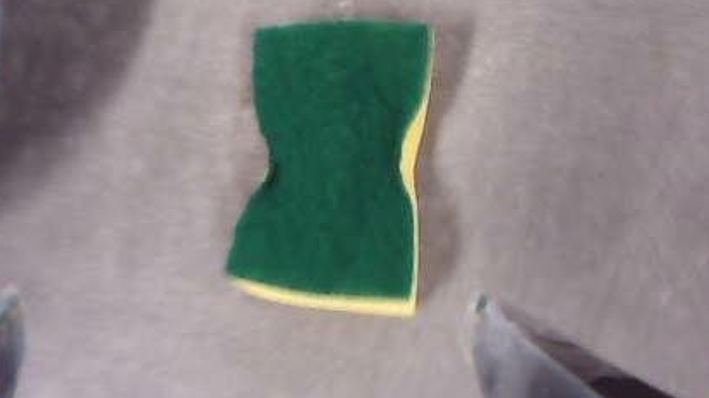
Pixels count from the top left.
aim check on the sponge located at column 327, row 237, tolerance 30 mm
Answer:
nope
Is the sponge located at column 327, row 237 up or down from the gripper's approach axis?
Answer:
down
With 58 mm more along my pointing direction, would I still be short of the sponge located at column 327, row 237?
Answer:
yep
